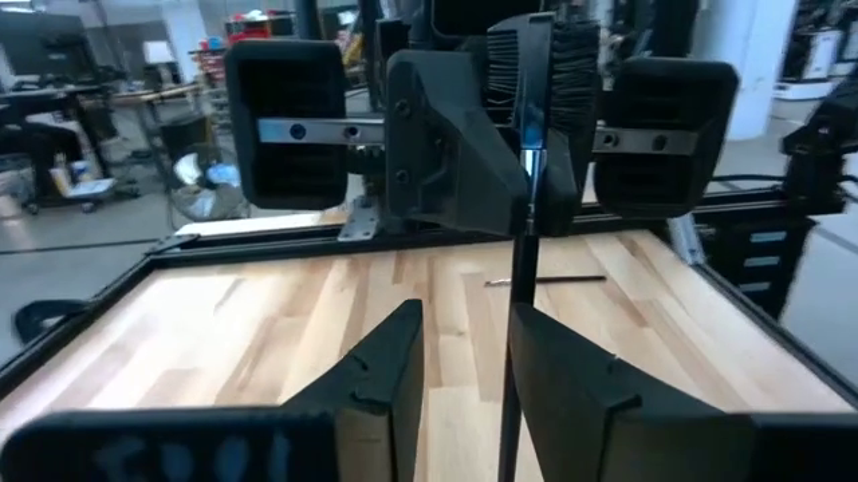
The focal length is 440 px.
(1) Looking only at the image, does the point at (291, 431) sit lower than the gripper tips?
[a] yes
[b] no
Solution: [a] yes
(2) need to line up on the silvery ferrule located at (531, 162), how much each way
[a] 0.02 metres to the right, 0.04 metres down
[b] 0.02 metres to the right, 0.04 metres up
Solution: [b] 0.02 metres to the right, 0.04 metres up
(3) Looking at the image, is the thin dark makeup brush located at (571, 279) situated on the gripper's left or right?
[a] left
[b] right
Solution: [b] right
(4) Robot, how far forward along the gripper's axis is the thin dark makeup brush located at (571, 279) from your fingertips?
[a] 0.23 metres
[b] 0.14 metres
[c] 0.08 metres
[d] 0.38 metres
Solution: [d] 0.38 metres
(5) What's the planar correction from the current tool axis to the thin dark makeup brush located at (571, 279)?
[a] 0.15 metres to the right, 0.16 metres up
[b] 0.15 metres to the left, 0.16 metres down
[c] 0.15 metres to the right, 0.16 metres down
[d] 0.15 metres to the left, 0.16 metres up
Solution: [c] 0.15 metres to the right, 0.16 metres down
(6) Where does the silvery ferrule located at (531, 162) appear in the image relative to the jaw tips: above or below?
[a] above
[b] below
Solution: [a] above
